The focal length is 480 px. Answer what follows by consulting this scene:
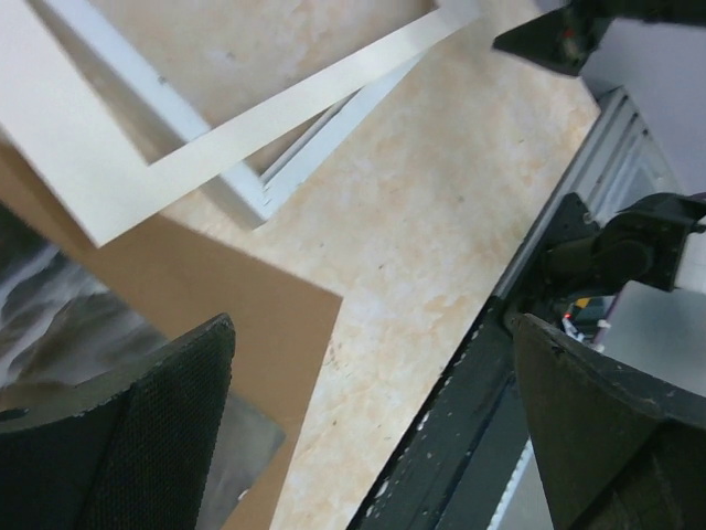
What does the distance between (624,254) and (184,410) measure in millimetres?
392

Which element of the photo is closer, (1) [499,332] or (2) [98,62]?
(2) [98,62]

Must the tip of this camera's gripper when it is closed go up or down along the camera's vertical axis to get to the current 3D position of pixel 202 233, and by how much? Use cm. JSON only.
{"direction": "up", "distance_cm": 4.0}

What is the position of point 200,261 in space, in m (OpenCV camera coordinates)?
(-0.101, -0.003, 0.322)

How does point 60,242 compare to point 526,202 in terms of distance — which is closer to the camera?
point 60,242

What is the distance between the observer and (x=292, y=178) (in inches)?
13.29

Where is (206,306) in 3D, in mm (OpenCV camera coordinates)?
(-97, 27, 320)

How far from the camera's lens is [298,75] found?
37.8cm

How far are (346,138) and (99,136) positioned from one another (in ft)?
0.607

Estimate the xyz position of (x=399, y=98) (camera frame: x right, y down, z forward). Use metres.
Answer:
(0.043, -0.150, 0.430)

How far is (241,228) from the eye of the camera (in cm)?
34.0

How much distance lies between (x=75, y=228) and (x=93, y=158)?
4.3 cm

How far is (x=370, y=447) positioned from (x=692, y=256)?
295mm

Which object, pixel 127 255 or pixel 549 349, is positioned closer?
pixel 549 349

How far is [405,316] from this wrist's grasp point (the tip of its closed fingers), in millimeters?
258

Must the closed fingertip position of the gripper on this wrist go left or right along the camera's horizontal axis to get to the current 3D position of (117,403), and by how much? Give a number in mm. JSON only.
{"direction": "left", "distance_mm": 47}

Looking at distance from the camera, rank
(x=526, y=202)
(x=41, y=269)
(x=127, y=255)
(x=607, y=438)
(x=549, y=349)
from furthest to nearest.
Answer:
(x=526, y=202) → (x=127, y=255) → (x=41, y=269) → (x=549, y=349) → (x=607, y=438)

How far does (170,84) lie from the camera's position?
32.7cm

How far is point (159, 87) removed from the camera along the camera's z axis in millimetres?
298

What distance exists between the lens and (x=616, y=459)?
0.275ft

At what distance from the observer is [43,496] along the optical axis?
64 mm

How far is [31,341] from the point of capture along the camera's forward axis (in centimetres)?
26.9

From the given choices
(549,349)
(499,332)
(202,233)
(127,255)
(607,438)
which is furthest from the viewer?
(499,332)

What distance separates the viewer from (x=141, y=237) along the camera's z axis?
305 millimetres

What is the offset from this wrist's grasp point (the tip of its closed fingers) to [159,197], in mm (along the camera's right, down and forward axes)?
(-123, -60, 143)

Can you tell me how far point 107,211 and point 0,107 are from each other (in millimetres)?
73

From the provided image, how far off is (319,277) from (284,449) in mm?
126
